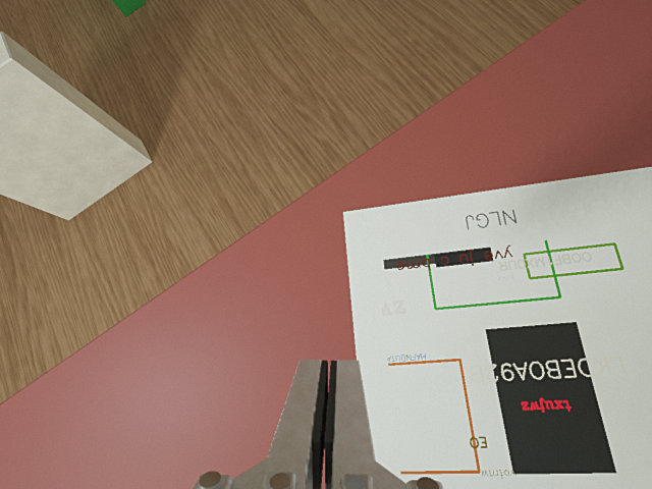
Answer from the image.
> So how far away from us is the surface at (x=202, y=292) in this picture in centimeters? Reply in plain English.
Roughly 23.9 centimeters from the viewpoint.
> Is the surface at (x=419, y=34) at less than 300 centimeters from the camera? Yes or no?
Yes
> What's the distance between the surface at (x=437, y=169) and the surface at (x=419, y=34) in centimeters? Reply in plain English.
The distance is about 133.6 centimeters.
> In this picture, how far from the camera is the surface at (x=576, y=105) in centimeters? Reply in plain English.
About 22.1 centimeters from the camera.
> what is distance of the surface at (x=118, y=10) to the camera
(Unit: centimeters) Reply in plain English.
Its depth is about 171.9 centimeters.
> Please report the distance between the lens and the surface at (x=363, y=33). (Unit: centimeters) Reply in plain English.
That's 138.0 centimeters.
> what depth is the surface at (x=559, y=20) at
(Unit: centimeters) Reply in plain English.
I'd say 23.8 centimeters.
